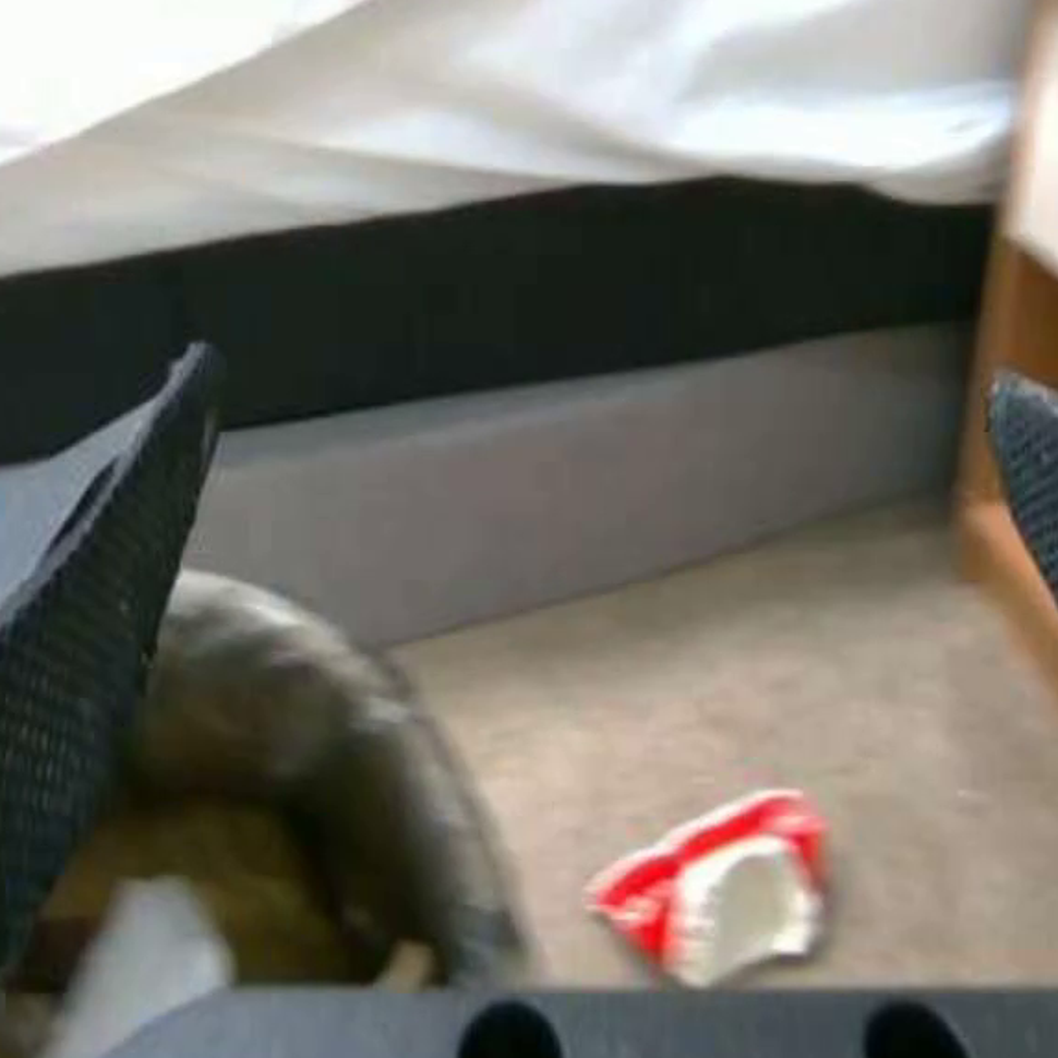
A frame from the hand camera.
Depth to the red-and-white snack packet, please. In inches, please. Answer: It's about 23.8 in away.
Length of the red-and-white snack packet (longest side)? In inches, please. Answer: 5.6 in end to end.
